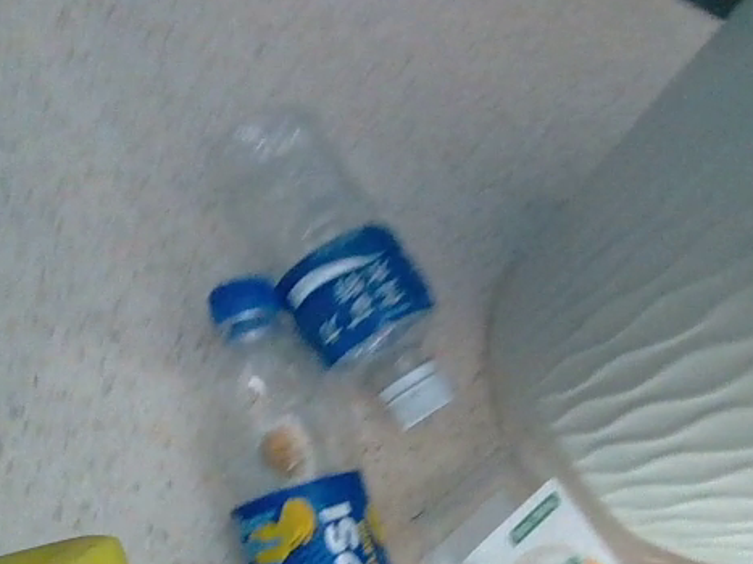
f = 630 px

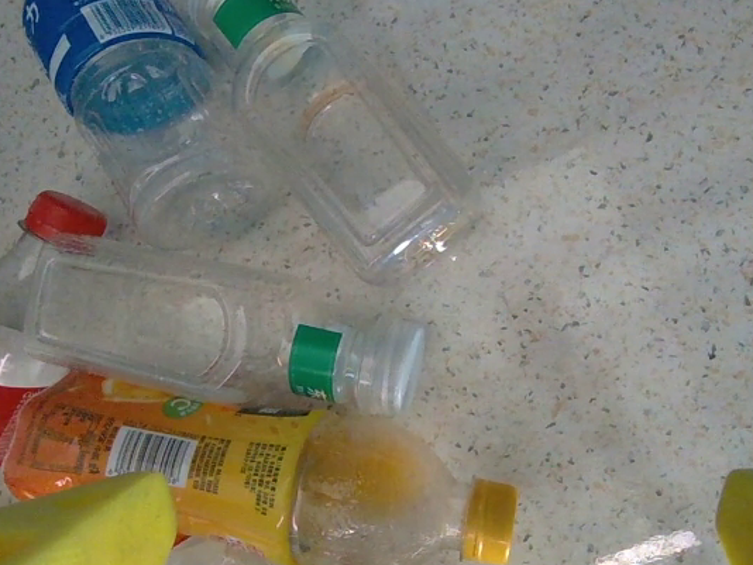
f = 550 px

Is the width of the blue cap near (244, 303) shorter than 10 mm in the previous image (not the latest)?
No.
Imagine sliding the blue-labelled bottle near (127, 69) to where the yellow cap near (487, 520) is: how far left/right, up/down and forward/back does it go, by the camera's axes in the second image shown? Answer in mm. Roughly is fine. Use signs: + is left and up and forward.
[-144, -176, -16]
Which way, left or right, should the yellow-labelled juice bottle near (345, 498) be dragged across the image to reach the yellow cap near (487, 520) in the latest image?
right
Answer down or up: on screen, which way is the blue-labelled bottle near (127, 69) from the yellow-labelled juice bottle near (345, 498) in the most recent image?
up
